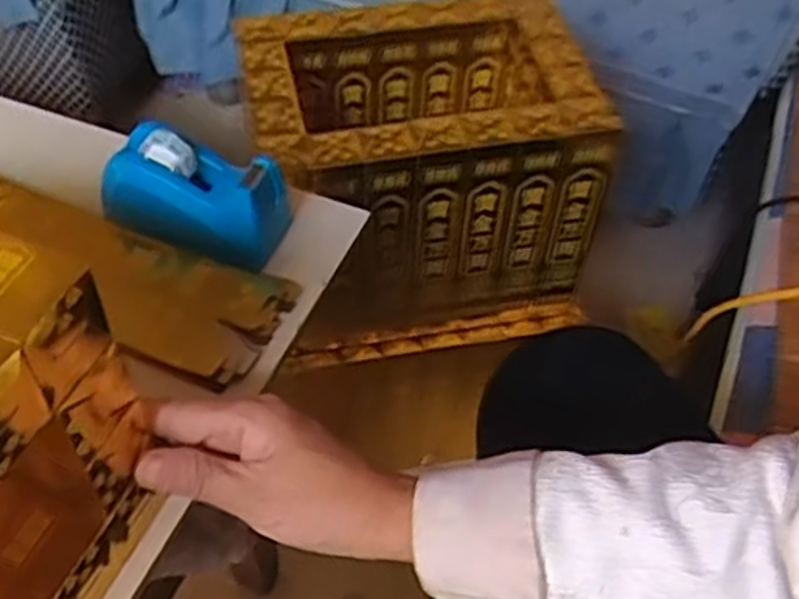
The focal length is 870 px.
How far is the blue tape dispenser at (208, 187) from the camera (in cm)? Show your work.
Edge pixels: (105, 164), (290, 226)
Physical span ≈ 12.3 cm
Apparent span = √((290 − 105)² + (226 − 164)²) = 195 px
Distance from the camera = focal length × physical span ÷ apparent span = 870 × 12.3 ÷ 195 = 54.9 cm
